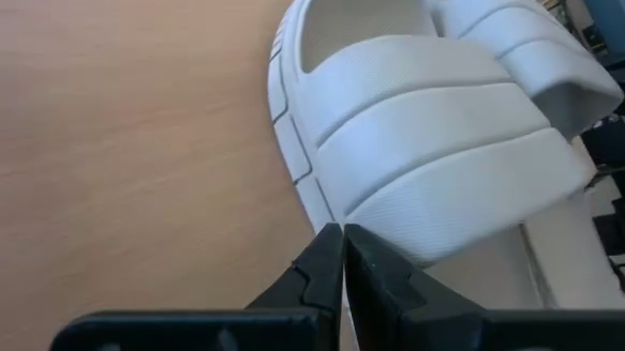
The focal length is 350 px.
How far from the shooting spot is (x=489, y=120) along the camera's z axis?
0.116 meters

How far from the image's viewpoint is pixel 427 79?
112 mm

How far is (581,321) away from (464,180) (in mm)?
72

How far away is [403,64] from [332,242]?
0.063 meters

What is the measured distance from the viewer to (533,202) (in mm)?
108

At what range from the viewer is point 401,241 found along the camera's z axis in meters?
0.099

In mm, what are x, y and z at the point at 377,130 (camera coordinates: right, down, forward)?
(20, -14, 107)

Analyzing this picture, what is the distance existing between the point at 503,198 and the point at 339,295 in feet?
0.218

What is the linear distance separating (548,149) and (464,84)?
37 mm

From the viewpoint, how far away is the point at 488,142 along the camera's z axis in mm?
112

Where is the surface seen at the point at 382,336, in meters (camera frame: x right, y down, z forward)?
(0.014, 0.032, 0.068)

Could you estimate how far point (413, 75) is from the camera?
0.111 meters

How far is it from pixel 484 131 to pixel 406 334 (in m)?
0.082

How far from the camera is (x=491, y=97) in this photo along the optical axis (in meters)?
0.122

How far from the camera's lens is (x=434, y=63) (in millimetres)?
116

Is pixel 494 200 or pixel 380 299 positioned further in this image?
pixel 494 200

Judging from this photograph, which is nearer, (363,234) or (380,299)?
(380,299)

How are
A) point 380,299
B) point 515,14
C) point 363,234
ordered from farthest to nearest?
point 515,14
point 363,234
point 380,299

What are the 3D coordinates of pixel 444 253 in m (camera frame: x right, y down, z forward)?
(0.037, 0.022, 0.097)

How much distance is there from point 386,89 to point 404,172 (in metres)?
0.027

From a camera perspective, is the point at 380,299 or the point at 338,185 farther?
the point at 338,185

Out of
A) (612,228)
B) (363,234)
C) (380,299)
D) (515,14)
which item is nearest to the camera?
(380,299)

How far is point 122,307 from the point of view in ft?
0.337
